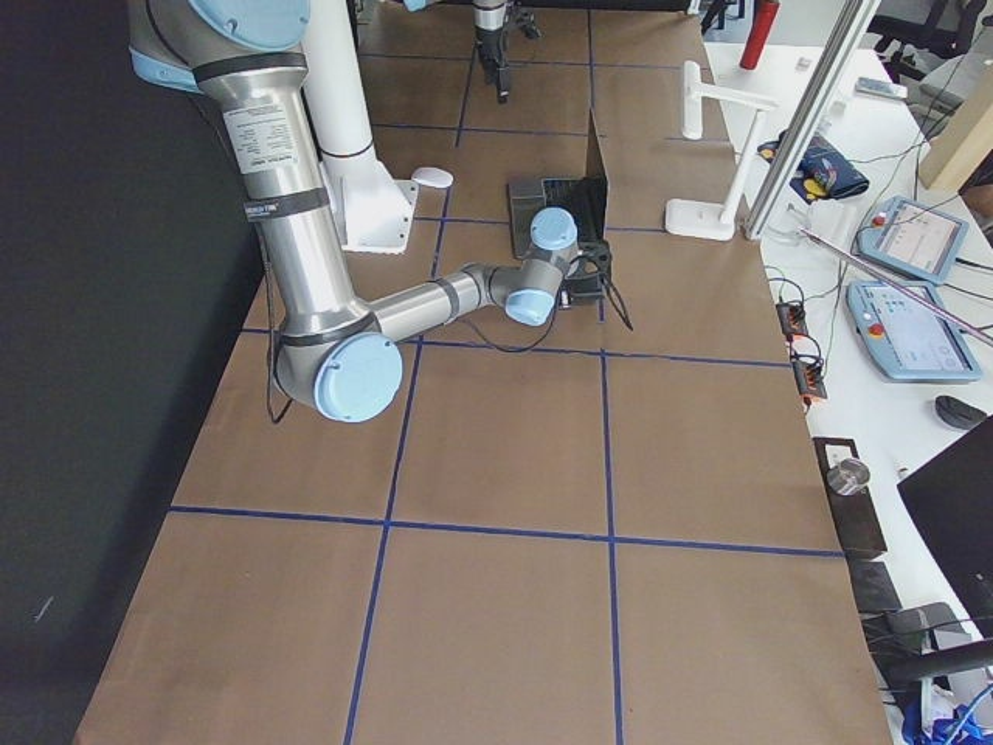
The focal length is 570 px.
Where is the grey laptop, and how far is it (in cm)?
(585, 197), 151.8 cm
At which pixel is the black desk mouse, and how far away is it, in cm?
(951, 410), 124.9 cm
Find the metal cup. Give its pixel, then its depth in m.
(851, 475), 1.089 m
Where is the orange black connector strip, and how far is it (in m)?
(810, 374), 1.283 m
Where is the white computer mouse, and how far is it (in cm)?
(436, 177), 154.5 cm
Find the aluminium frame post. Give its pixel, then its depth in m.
(841, 53), 1.053 m
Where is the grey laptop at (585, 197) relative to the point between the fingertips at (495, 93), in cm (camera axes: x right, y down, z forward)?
23.8, 23.2, 9.3
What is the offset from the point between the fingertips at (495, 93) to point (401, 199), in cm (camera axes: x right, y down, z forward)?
-23.9, 25.6, 2.1
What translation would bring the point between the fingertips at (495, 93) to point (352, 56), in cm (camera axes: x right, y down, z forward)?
-28.3, 6.3, -29.0
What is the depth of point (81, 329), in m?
0.897
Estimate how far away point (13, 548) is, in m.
0.803
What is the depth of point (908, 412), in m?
1.270
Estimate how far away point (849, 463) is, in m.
1.099
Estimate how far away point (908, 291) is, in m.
1.433
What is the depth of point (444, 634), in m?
0.918
